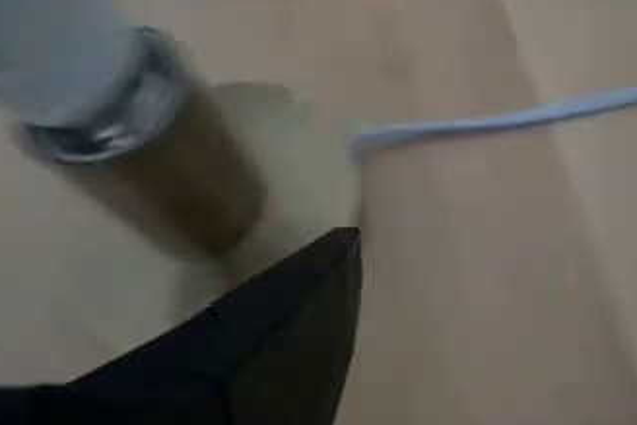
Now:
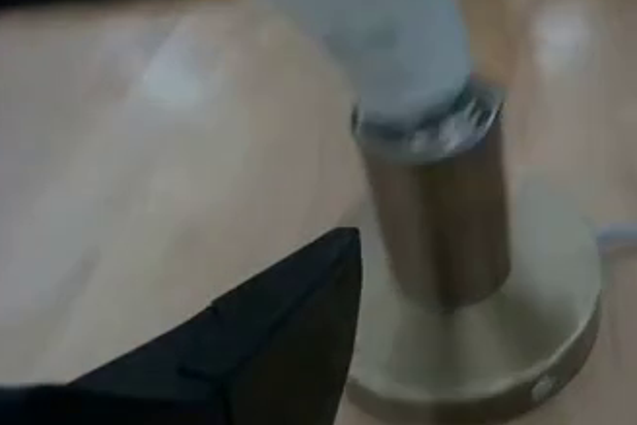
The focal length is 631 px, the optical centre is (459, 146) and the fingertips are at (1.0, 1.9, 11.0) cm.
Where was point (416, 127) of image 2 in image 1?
[98, 123]
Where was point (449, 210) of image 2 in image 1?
[179, 176]
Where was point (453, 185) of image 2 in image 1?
[168, 159]
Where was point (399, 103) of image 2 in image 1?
[56, 117]
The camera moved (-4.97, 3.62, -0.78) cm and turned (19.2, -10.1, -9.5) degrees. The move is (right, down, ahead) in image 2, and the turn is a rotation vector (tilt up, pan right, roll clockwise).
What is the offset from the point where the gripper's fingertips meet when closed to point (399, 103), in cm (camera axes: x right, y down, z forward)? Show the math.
Match in image 1: (56, 117)
Lens distortion: small
Corrected for the turn = (56, 117) rotated by (-19.2, 10.1, 9.5) degrees = (183, 272)
Disparity in x = 183 - 399 = -216 px
Pixels from centre = 183 - 459 = -276 px
Depth = (focal length * move right - pixels from centre * move ahead) / disparity = (631 * (-4.97) - (-276) * (-0.78)) / (-216) = (-3136.07 - 215.28) / (-216) = -3351.35 / (-216) = 15.5 cm
Right of the camera = (x - centre x) * depth / focal length = (399 - 459) * 15.5 / 631 = -1.5 cm
Down from the camera = (y - centre y) * depth / focal length = (103 - 146) * 15.5 / 631 = -1.1 cm
Offset = (right, down, depth) - fingertips = (-1.5, -1.1, 15.5) - (1.0, 1.9, 11.0) = (-2.5, -3.0, 4.5) cm
Between the fingers? no
